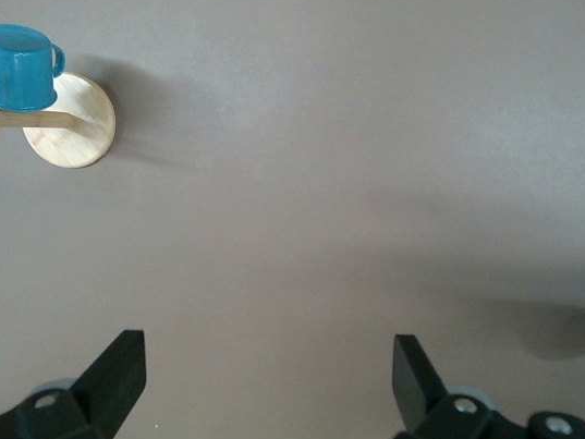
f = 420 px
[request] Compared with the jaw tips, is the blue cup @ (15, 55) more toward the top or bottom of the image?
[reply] top
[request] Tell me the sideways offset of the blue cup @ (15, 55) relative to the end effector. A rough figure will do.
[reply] left by 28 cm
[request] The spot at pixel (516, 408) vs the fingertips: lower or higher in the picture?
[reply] lower
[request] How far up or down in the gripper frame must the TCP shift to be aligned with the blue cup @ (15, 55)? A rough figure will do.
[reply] up by 18 cm
